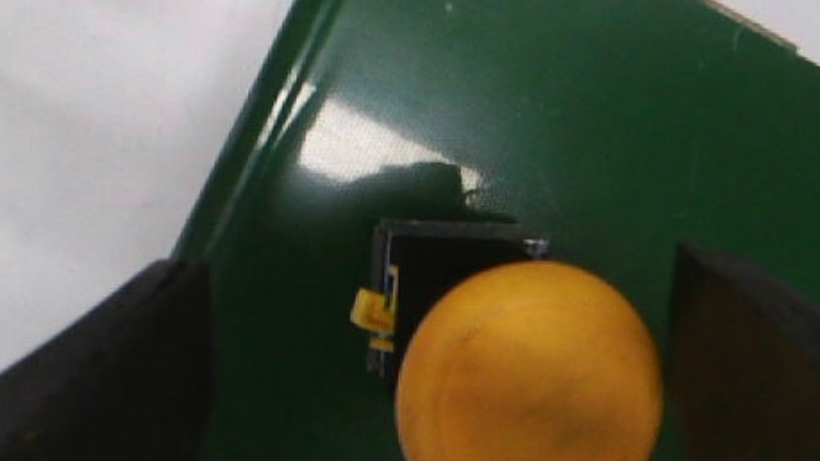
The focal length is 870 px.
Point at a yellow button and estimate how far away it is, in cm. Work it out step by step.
Pixel: (531, 393)
Endpoints: (397, 400), (661, 400)
Size in the image = 661 − 397 = 264 px
Physical size ≈ 3.7 cm
Depth = focal length × physical size ÷ size in the image = 870 × 3.7 ÷ 264 = 12.2 cm
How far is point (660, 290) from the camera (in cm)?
20.6
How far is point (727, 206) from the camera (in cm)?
20.8
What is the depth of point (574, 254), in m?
0.201
